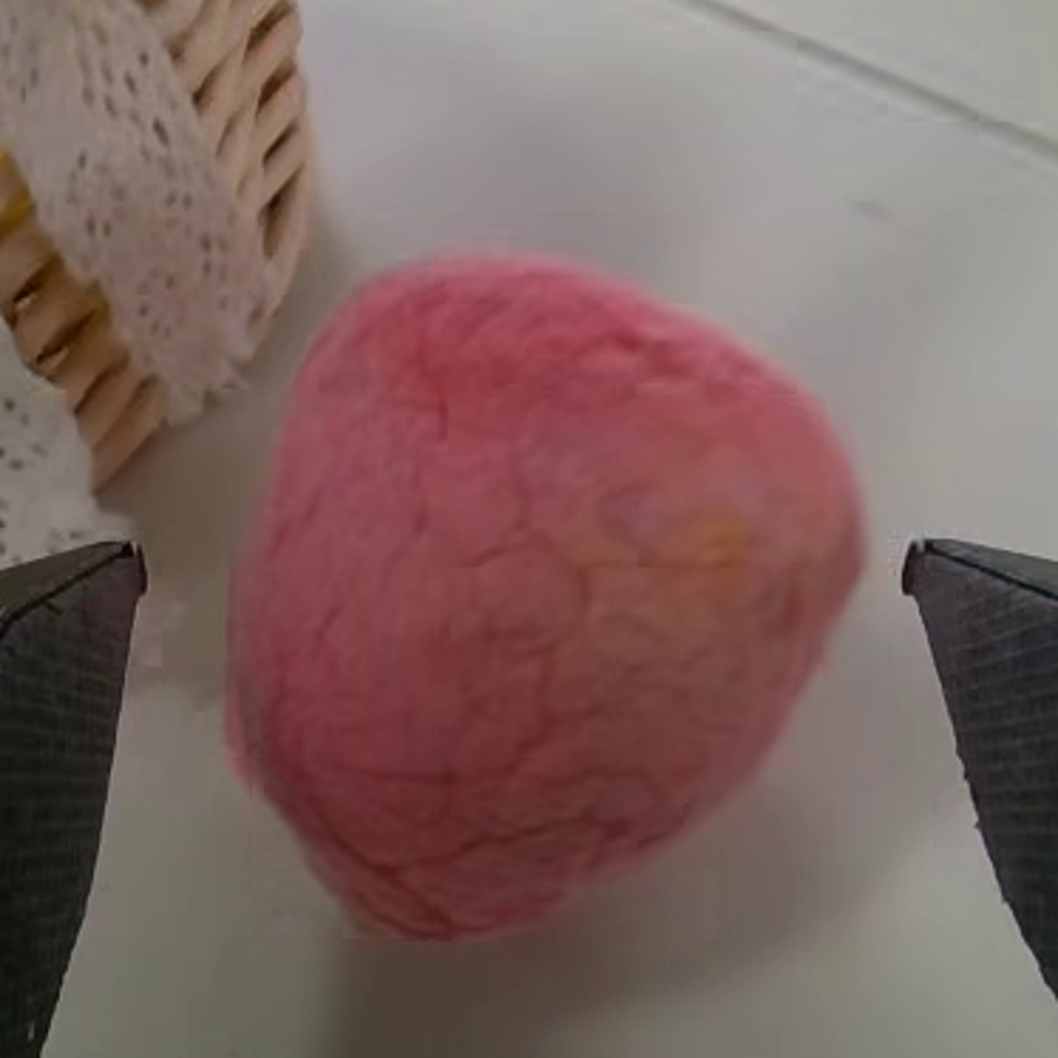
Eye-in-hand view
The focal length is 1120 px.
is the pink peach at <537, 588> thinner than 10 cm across Yes
